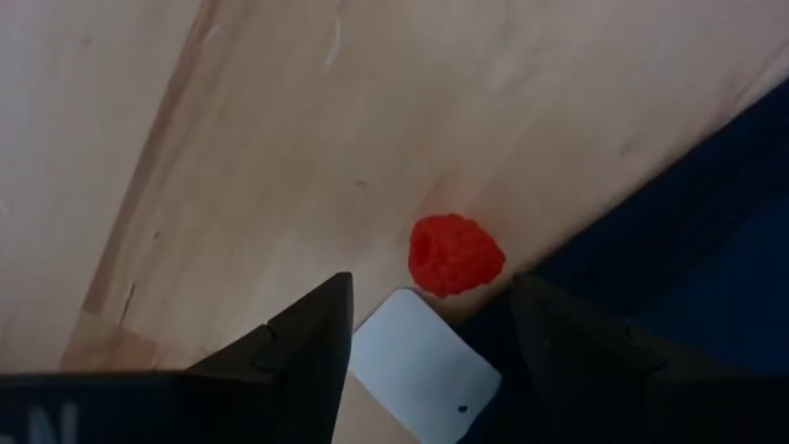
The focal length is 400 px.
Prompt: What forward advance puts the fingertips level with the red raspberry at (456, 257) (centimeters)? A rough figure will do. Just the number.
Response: 1

